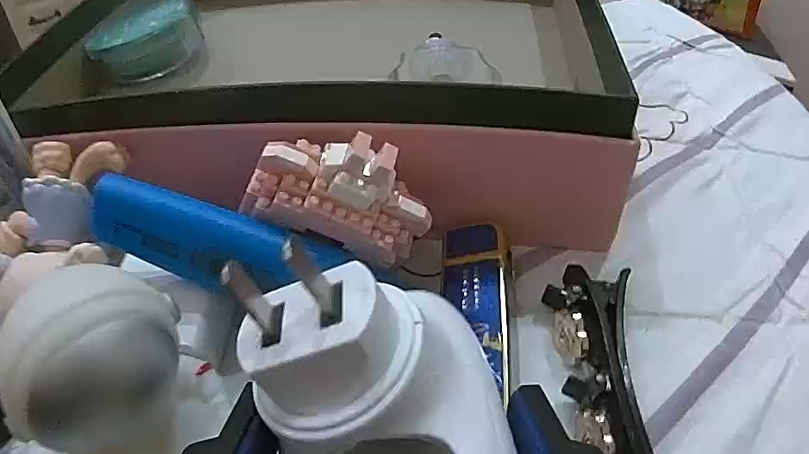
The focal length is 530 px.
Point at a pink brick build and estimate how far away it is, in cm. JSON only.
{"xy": [349, 191], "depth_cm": 13.8}
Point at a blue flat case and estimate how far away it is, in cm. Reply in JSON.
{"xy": [479, 303], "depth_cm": 14.9}
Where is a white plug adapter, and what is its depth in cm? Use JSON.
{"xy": [384, 389], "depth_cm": 9.5}
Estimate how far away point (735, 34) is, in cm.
93.6
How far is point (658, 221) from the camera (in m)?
0.179
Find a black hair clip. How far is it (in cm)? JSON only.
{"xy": [608, 363], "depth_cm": 13.3}
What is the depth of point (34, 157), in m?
0.156
